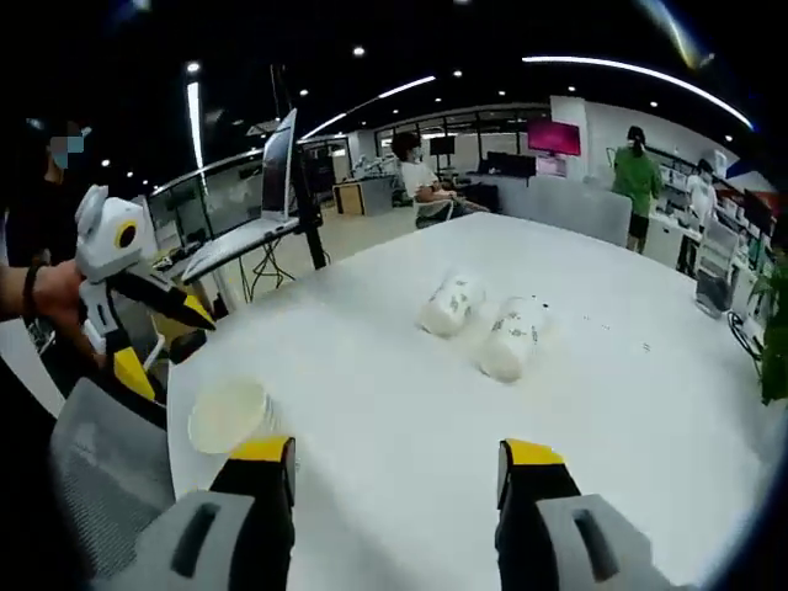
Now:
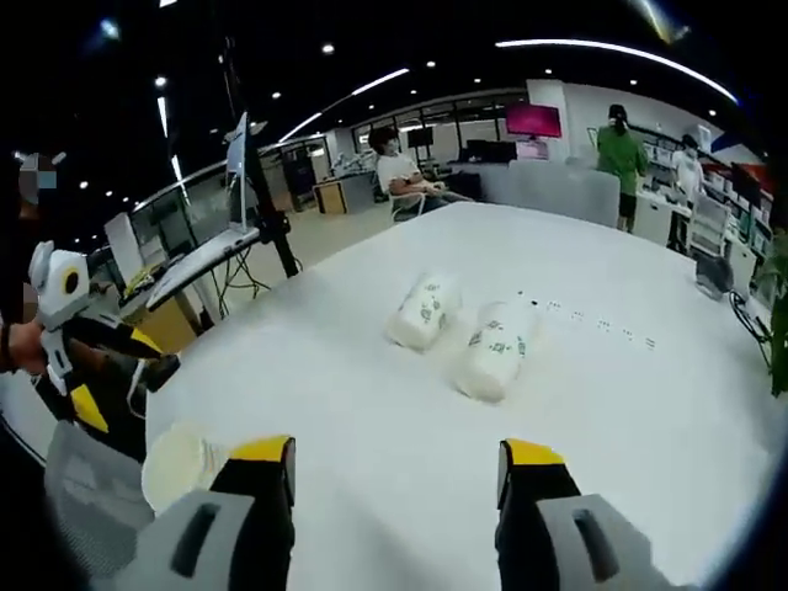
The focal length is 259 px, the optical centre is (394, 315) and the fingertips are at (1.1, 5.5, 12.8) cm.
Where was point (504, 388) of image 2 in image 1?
[521, 366]
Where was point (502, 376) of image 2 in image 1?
[520, 355]
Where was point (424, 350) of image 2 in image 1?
[450, 336]
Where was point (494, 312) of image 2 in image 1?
[513, 305]
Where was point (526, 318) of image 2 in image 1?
[539, 316]
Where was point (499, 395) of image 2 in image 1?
[515, 375]
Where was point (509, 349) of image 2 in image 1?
[525, 335]
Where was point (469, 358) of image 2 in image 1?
[491, 342]
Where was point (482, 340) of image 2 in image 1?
[502, 326]
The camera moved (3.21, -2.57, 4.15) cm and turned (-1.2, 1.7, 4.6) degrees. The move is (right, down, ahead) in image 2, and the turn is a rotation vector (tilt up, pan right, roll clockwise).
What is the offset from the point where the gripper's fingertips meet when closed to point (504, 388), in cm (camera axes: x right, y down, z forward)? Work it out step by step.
Match in image 1: (521, 366)
Lens distortion: small
Corrected for the turn = (521, 366) rotated by (1.2, -1.7, -4.6) degrees = (515, 350)
Shift in y = 350 - 388 = -38 px
Pixels from centre = 350 - 315 = 35 px
Depth = (focal length · move down - pixels from centre · move ahead) / shift = (259 · (-2.57) - 35 · 4.15) / (-38) = (-665.63 - 145.25) / (-38) = -810.88 / (-38) = 21.3 cm
Right of the camera ≈ 9.9 cm
Down from the camera ≈ 6.6 cm
From the fingertips = (right, down, depth) - fingertips = (9.9, 6.6, 21.3) - (1.1, 5.5, 12.8) = (8.8, 1.1, 8.5) cm
If I closed now, would that point be between the fingertips? no
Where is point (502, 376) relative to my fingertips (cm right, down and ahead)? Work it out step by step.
Match in image 1: (520, 355)
Lens distortion: small
Corrected for the turn = (520, 355) rotated by (1.2, -1.7, -4.6) degrees = (513, 339)
Shift in y = 339 - 376 = -37 px
Pixels from centre = 339 - 315 = 24 px
Depth = (focal length · move down - pixels from centre · move ahead) / shift = (259 · (-2.57) - 24 · 4.15) / (-37) = (-665.63 - 99.6) / (-37) = -765.23 / (-37) = 20.7 cm
Right of the camera ≈ 9.4 cm
Down from the camera ≈ 5.3 cm
From the fingertips = (right, down, depth) - fingertips = (9.4, 5.3, 20.7) - (1.1, 5.5, 12.8) = (8.3, -0.2, 7.9) cm
If I closed now, would that point be between the fingertips? no
